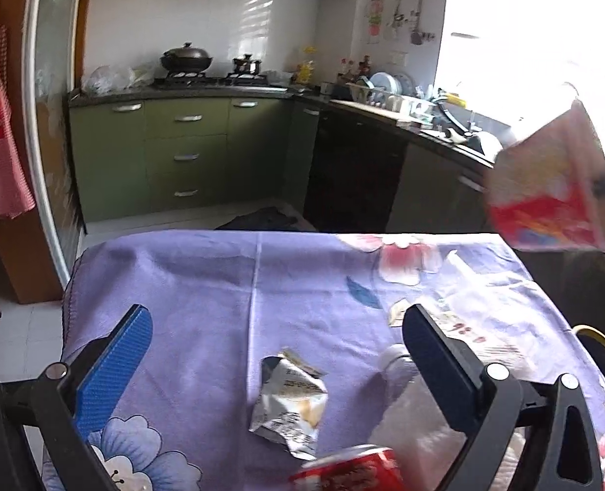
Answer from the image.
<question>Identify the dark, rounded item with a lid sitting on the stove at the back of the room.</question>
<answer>It is a cooking pot or wok with a lid.</answer>
<question>How long would a straight line from pixel (431,100) to the crumpled foil wrapper at pixel (289,403) be? I need it in metres. Digits only.</question>
<answer>1.64</answer>
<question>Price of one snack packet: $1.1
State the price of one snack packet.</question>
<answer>$1.1</answer>
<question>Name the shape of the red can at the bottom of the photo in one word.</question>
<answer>Cylinder</answer>
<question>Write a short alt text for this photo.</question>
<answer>A gripper reaches over a table with a purple floral tablecloth and some packaging on it, with a kitchen behind.</answer>
